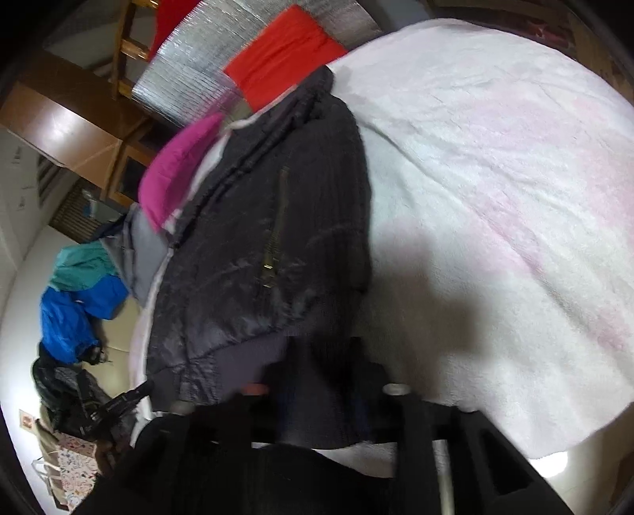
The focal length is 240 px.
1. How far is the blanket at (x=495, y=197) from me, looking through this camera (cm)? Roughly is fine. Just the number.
12
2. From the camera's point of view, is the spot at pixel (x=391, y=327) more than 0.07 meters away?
yes
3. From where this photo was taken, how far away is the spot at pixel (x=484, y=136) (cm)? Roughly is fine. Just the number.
13
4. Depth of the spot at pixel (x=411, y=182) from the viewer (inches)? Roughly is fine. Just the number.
6
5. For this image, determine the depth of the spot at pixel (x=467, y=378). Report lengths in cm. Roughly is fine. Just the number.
10
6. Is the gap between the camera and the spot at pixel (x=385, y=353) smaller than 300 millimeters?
yes
